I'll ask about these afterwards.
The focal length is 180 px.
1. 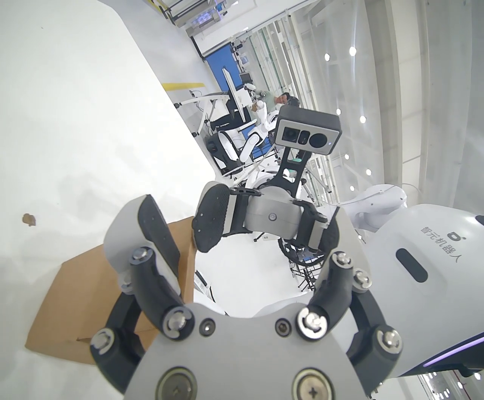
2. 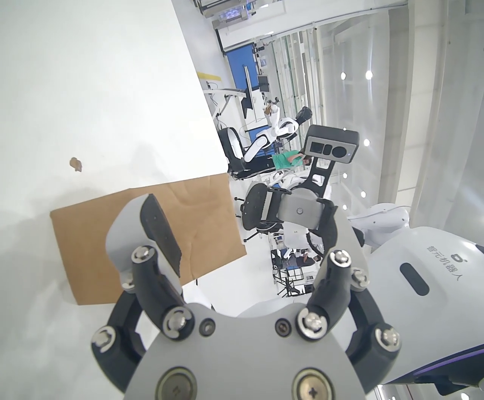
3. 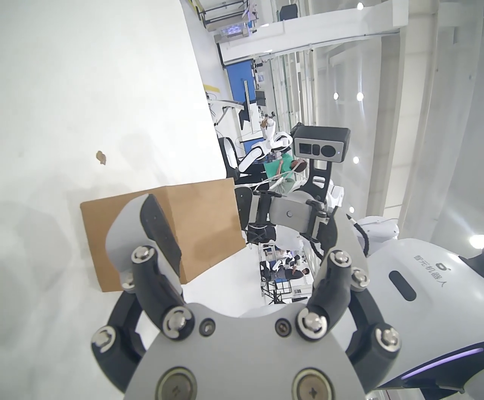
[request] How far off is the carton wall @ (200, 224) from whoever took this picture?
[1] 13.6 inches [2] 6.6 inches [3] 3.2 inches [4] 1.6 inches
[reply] 2
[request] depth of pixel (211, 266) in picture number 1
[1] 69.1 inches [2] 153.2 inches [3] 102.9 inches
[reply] 1
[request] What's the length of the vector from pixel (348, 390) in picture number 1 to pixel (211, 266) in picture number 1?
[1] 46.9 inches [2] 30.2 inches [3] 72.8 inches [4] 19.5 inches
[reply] 3
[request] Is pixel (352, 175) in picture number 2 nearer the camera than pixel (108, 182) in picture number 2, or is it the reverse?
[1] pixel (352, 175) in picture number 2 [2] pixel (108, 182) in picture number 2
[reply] 2
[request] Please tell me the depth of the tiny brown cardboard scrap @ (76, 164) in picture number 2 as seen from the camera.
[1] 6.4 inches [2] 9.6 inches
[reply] 1
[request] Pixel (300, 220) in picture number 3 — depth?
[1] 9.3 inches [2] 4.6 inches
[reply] 1
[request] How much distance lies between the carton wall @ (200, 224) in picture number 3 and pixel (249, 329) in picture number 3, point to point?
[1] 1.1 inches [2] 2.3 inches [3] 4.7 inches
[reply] 3
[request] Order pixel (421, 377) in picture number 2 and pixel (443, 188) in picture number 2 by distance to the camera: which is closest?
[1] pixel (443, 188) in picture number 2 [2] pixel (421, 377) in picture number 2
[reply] 2
